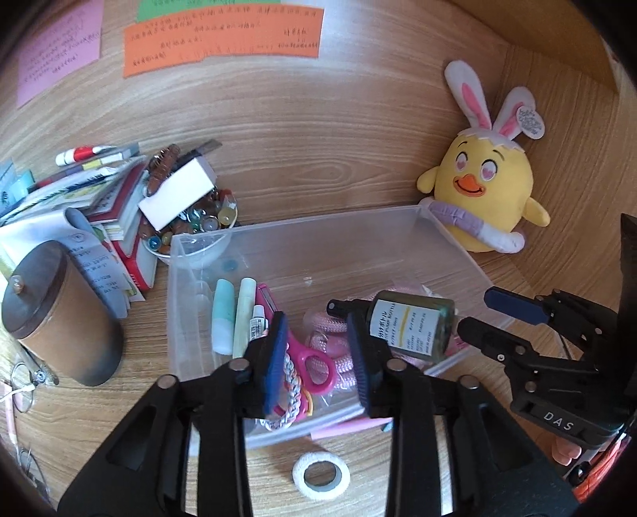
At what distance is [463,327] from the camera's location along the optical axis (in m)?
0.135

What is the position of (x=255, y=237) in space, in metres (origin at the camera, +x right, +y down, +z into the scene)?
(-0.054, -0.017, 0.207)

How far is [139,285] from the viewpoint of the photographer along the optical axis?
201 millimetres

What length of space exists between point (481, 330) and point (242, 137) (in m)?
0.286

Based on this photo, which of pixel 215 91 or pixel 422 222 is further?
pixel 422 222

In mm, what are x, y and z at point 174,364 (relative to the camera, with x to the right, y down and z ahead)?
(-79, 59, 108)

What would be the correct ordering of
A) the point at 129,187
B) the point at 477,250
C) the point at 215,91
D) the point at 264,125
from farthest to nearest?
the point at 477,250 → the point at 264,125 → the point at 215,91 → the point at 129,187

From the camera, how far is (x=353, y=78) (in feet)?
0.742

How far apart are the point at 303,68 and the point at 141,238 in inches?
9.62

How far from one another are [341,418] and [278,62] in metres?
0.303

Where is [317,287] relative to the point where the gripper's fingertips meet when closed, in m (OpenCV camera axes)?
(-0.001, -0.003, 0.125)

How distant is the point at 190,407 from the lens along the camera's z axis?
62 mm

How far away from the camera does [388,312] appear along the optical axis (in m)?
0.144

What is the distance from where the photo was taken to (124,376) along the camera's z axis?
0.154m

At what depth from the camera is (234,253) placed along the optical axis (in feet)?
0.703

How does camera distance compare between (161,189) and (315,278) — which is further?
(315,278)

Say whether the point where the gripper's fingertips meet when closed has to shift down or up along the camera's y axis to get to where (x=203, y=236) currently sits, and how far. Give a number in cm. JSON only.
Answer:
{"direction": "up", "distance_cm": 5.2}

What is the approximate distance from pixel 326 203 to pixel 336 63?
195 millimetres

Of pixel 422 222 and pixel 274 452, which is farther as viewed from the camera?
pixel 422 222

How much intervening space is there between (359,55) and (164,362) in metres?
0.377

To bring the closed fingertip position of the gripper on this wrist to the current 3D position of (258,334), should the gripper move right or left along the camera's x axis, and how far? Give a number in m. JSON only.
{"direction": "left", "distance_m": 0.047}

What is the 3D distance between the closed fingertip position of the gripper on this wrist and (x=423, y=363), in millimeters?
73

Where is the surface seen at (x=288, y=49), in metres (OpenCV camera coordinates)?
(-0.031, -0.215, 0.183)

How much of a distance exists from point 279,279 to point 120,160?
20.2cm

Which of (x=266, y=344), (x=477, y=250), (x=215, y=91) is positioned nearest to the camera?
(x=266, y=344)

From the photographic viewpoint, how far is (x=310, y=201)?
33.3 cm

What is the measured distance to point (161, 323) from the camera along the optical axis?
20.2 cm
